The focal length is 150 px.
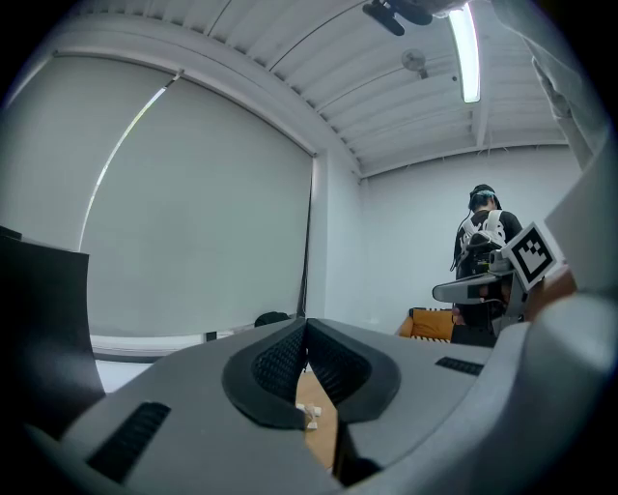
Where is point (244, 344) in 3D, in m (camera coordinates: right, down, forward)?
(-0.031, 0.050, 0.065)

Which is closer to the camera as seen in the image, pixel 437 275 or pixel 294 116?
pixel 294 116

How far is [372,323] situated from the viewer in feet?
5.96

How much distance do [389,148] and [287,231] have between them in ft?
6.48

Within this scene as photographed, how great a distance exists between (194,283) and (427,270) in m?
2.34

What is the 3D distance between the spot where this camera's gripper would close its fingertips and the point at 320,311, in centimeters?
132.9

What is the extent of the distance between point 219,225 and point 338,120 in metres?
1.83

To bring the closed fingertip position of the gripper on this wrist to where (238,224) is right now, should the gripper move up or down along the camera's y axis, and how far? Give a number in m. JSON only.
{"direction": "up", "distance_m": 0.226}

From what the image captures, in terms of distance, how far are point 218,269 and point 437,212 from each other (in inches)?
97.23

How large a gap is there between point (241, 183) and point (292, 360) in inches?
46.02

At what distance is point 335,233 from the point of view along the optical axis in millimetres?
1510

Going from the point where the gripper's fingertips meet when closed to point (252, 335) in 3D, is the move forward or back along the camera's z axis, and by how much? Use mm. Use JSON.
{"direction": "back", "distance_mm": 35}

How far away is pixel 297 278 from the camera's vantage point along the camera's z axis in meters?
1.42

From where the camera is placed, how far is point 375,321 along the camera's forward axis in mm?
1825

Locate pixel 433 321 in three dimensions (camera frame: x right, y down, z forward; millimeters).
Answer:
(1410, 798, 1192)

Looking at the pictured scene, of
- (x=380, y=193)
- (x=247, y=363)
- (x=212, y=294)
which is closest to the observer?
(x=247, y=363)

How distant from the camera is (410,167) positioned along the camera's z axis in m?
1.76

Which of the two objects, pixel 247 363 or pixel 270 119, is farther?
pixel 270 119

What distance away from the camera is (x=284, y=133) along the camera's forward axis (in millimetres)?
1331

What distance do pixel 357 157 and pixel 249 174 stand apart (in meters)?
1.84

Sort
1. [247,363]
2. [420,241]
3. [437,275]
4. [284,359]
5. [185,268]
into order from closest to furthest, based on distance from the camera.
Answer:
[247,363] → [284,359] → [185,268] → [437,275] → [420,241]

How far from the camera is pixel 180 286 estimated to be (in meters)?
0.66

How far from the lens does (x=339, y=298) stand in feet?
4.85

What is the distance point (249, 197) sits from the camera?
104.0 cm

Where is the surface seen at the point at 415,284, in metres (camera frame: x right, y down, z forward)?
(1.426, 0.460, 1.579)

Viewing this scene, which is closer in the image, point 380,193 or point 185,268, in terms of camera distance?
point 185,268

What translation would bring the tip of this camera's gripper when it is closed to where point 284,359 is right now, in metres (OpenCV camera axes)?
(-0.020, 0.011, -0.037)
